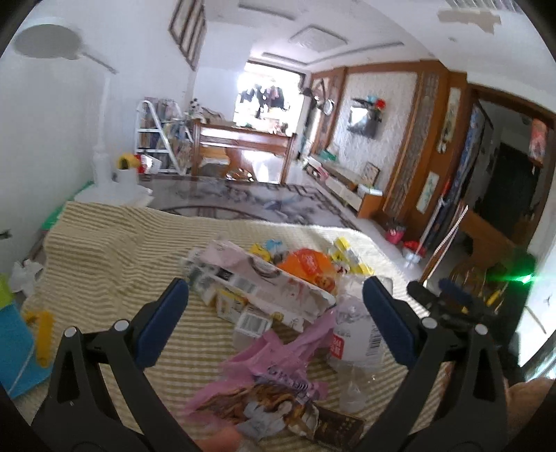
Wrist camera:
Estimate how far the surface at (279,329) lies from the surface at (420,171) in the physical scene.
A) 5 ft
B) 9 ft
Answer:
B
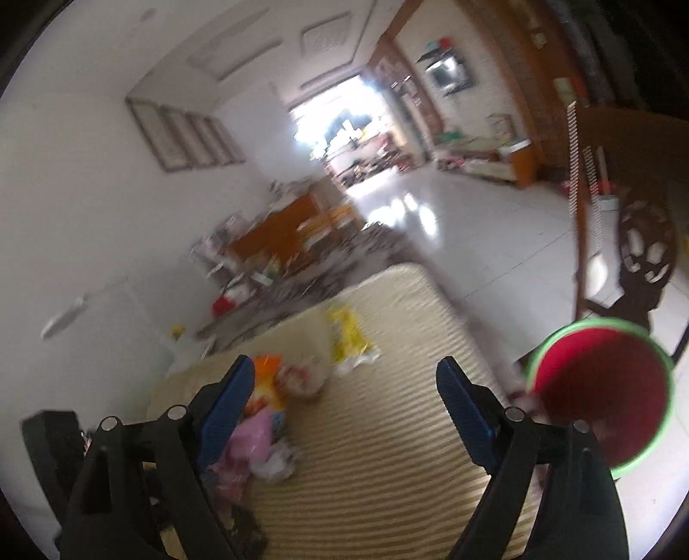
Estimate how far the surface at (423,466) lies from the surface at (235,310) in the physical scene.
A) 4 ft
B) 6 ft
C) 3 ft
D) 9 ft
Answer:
C
